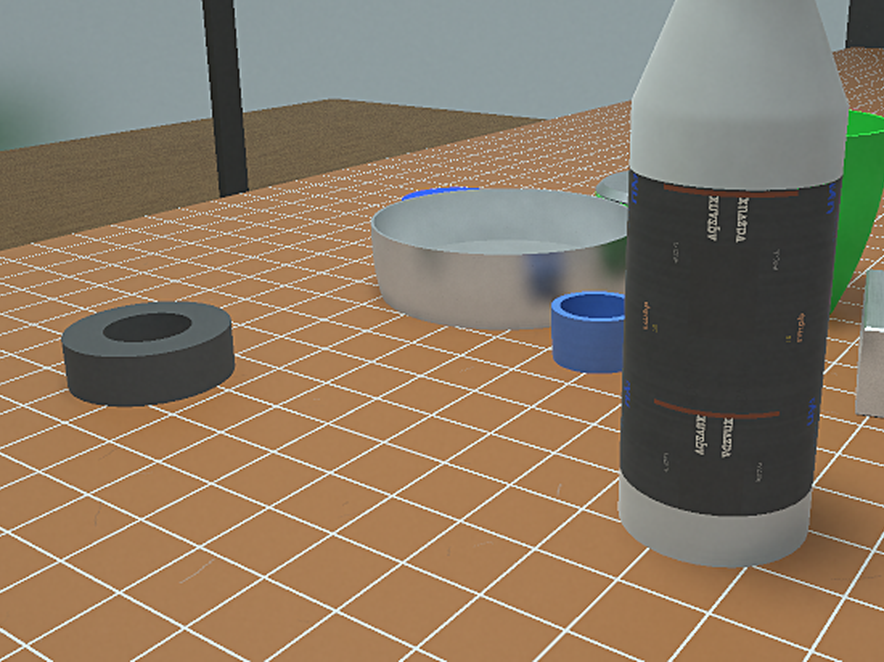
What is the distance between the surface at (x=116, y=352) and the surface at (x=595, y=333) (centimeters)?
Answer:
17.2 cm
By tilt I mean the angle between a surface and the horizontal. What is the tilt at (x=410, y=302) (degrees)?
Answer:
79°
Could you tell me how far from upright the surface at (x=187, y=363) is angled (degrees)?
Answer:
0°
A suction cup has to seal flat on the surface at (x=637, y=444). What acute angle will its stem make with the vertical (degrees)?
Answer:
90°
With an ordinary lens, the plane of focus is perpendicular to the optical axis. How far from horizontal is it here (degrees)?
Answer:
70°
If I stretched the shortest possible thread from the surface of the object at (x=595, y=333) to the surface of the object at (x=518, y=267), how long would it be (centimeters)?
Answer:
1.7 cm
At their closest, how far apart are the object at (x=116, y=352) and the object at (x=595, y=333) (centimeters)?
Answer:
12.3 cm
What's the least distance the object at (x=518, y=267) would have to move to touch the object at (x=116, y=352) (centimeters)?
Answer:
7.8 cm
